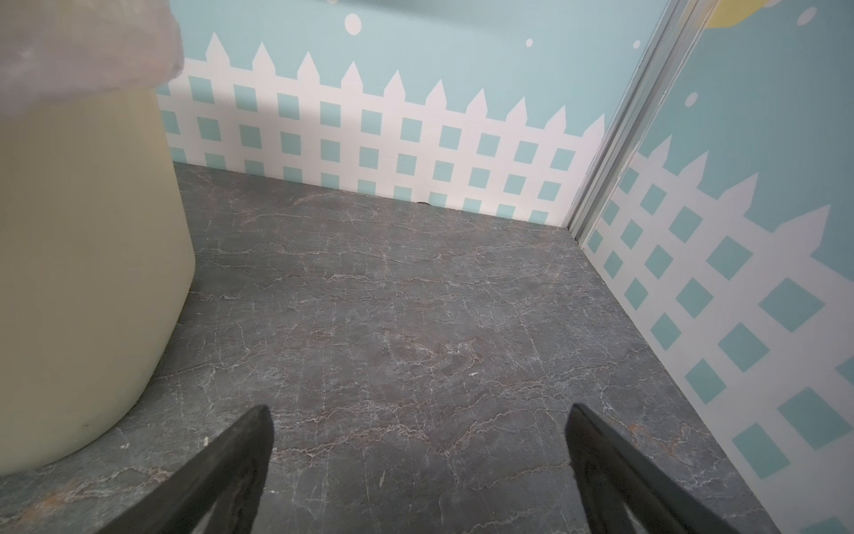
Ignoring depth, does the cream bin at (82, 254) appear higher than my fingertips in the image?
yes
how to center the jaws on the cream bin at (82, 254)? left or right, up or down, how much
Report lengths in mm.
156 millimetres to the left and 28 millimetres up
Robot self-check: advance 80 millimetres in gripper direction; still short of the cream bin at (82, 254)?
no
